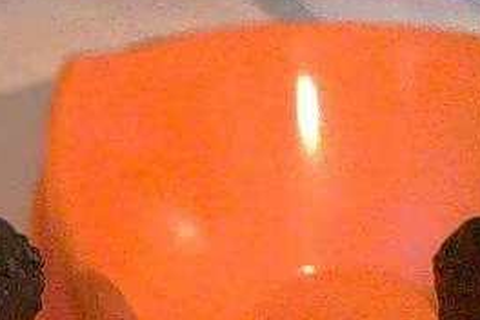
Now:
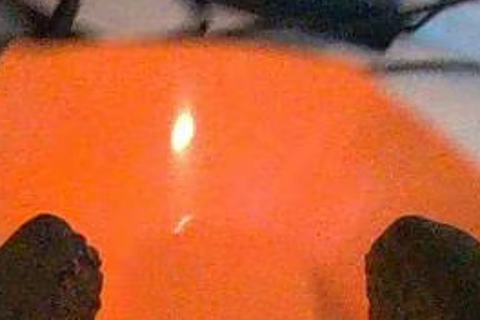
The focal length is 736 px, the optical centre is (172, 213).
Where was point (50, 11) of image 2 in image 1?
out of view
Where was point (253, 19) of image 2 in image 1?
out of view
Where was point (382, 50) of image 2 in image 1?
out of view
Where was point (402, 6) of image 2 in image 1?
out of view
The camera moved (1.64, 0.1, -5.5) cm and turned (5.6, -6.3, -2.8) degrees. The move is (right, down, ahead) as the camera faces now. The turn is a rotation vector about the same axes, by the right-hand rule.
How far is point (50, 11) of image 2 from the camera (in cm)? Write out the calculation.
In image 1: out of view, so can't triangulate
Depth: about 38.1 cm
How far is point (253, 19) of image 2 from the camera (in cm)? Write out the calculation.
In image 1: out of view, so can't triangulate
Depth: about 46.5 cm
